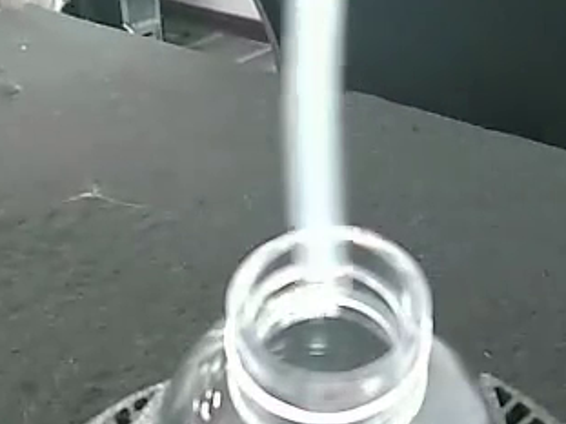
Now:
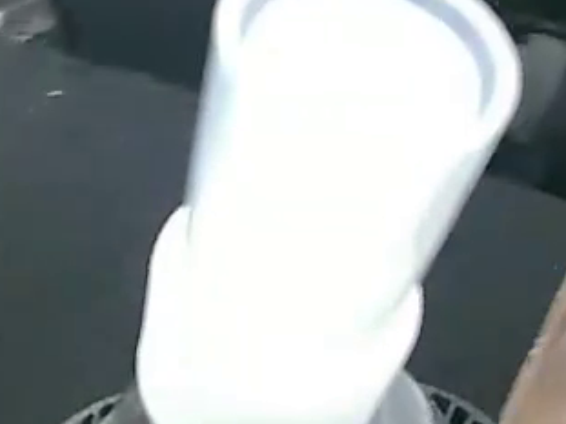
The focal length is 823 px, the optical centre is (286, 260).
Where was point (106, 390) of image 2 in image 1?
hidden
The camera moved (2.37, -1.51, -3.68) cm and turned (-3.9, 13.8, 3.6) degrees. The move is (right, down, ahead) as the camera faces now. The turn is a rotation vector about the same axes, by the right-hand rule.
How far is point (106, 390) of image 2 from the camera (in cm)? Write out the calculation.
In image 1: hidden, so can't triangulate
Depth: about 34.4 cm
